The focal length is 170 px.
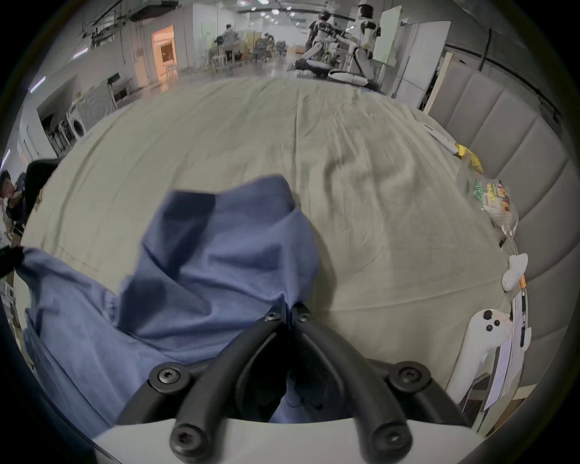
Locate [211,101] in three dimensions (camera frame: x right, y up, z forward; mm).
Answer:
(-196, 327, 316)

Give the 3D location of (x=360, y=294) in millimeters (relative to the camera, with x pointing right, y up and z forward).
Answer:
(59, -52, 130)

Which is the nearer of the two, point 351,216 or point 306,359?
point 306,359

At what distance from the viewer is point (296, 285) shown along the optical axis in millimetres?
111

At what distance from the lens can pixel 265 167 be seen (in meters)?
0.192

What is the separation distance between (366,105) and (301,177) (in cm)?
40.3

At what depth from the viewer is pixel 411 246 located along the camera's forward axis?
154 mm

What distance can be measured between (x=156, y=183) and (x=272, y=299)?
203mm

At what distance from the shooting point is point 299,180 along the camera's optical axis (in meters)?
0.185

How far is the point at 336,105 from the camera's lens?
33.0 cm

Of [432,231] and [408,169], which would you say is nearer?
[432,231]

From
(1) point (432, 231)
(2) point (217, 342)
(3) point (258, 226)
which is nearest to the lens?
(2) point (217, 342)

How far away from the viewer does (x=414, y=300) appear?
0.127 metres

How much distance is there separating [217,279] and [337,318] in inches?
3.85

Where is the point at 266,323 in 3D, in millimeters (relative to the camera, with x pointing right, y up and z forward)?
(-12, -47, 80)

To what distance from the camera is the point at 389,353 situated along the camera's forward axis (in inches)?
4.11

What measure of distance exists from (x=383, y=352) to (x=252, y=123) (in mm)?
345

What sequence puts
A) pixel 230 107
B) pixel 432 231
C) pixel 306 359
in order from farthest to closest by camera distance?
pixel 230 107 → pixel 432 231 → pixel 306 359

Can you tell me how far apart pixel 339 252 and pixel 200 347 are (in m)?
0.140

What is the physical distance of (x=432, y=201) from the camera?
192mm

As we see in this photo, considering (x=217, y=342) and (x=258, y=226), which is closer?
(x=217, y=342)

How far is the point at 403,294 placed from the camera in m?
0.130

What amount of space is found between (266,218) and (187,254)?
0.078 meters
